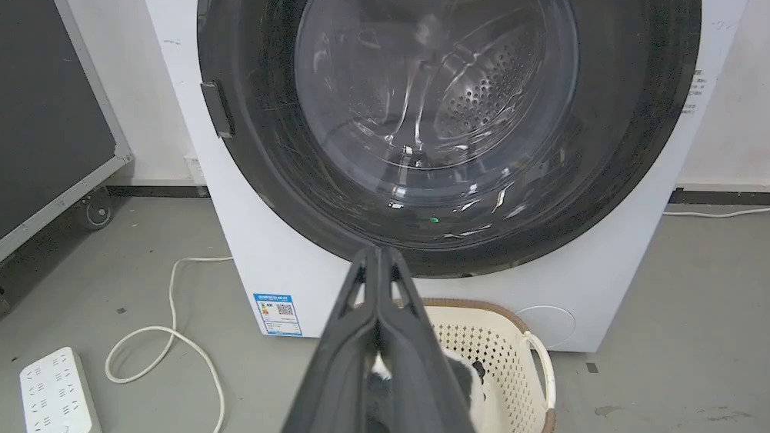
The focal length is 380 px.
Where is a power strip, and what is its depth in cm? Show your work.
Pixel: (58, 405)
Edge pixels: (26, 422), (92, 401)
Size in pixels = √((92 - 26)² + (422 - 401)²) = 69 px
Real size ≈ 11.1 cm
Depth = focal length × real size / size in pixels = 380 × 11.1 / 69 = 61.1 cm
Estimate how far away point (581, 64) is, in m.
0.382
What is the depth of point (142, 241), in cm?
104.3
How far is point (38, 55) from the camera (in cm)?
83.1
